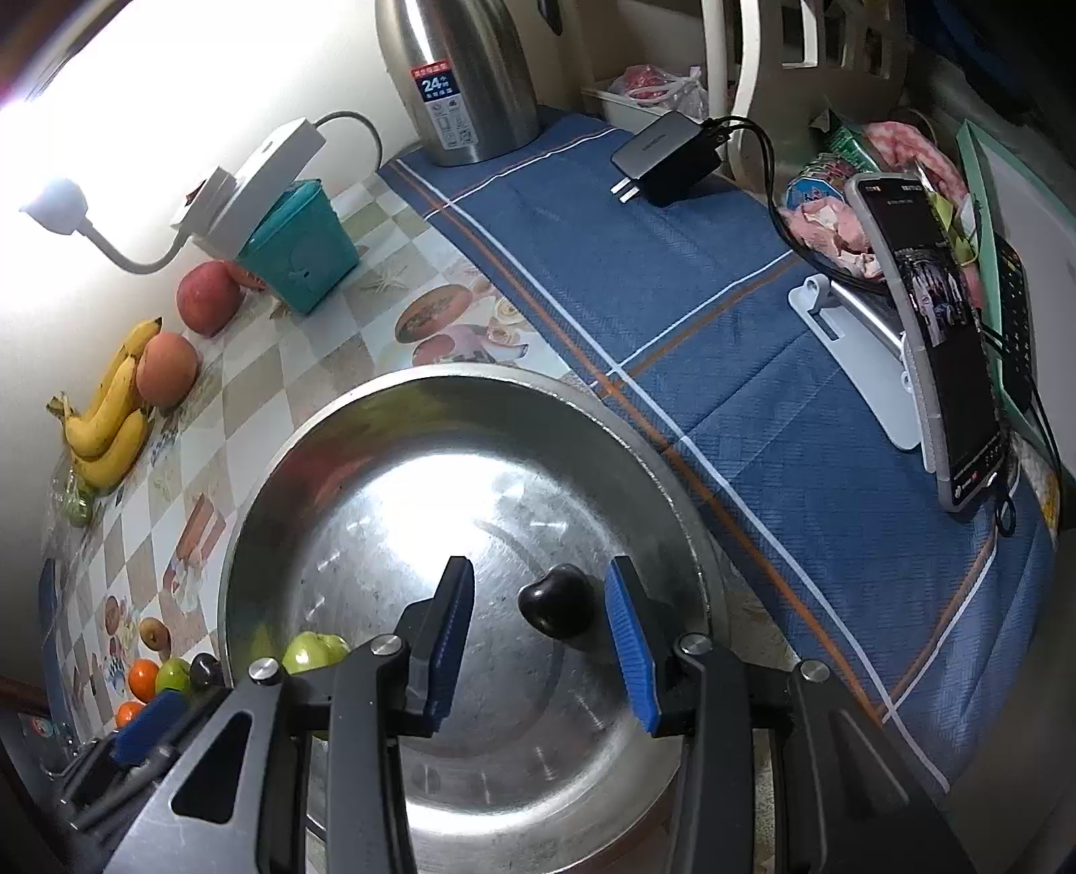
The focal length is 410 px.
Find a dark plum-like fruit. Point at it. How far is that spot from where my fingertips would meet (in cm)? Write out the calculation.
Where the fingertips would meet: pixel (539, 575), depth: about 12.9 cm
Dark plum-like fruit: pixel (557, 602), depth: about 14.4 cm
Forward = object depth - fingertip depth = 14.4 - 12.9 = 1.5 cm
Right of the fingertips: about 0.7 cm
Down from the fingertips: about 1.5 cm
Distance = sqrt(forward^2 + right^2 + down^2) = sqrt(1.5^2 + 0.7^2 + 1.5^2) = 2.2 cm
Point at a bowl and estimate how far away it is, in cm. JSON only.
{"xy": [471, 377], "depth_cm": 17.5}
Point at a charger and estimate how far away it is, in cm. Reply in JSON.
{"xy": [673, 159], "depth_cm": 20.8}
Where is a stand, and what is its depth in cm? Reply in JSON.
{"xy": [861, 370], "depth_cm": 16.9}
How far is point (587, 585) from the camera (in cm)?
15.0
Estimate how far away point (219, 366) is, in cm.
29.0
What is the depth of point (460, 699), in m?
0.157
